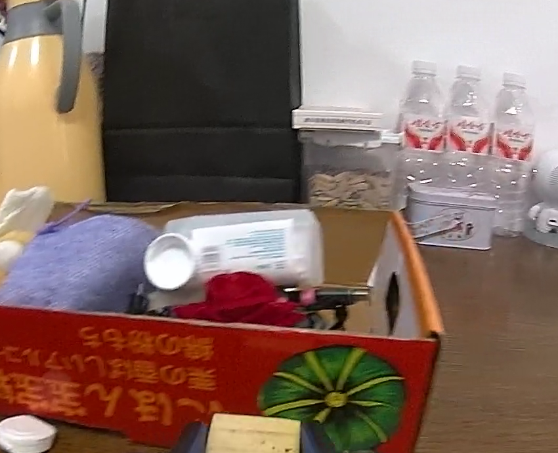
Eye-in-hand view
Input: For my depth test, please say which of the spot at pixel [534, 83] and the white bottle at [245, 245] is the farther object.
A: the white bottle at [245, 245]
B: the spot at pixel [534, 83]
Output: B
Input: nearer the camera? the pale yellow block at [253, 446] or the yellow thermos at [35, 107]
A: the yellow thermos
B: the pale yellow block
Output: B
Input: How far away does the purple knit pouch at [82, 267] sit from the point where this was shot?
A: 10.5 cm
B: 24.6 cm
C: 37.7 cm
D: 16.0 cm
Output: B
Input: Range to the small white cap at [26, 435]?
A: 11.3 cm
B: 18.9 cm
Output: B
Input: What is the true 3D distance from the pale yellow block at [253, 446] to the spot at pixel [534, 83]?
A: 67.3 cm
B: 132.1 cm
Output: A
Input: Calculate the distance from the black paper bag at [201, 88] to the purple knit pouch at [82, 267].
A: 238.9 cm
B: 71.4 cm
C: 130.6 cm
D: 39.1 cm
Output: D
